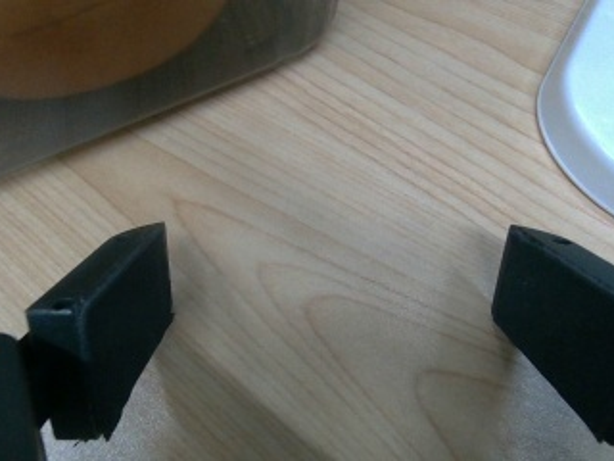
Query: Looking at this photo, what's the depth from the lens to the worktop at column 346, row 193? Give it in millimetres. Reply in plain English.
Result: The camera sees the worktop at column 346, row 193 at a depth of 117 mm.
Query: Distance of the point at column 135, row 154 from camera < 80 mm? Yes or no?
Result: No.
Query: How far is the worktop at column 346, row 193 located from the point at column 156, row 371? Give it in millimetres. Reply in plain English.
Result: The direct distance between the worktop at column 346, row 193 and the point at column 156, row 371 works out to 66 mm.
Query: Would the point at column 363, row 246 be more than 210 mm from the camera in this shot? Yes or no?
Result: No.
